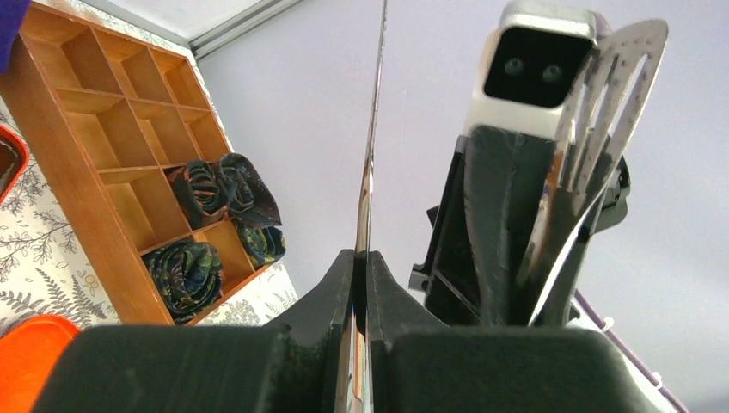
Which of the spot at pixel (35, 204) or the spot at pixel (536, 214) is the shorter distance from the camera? The spot at pixel (536, 214)
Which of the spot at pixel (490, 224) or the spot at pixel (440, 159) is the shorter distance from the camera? The spot at pixel (490, 224)
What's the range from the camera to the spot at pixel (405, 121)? ~70.5 cm
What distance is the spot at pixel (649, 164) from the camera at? ~62.0 cm
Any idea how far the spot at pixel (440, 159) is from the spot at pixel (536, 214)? ~55.3 cm
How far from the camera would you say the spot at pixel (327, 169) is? ~74.1 cm
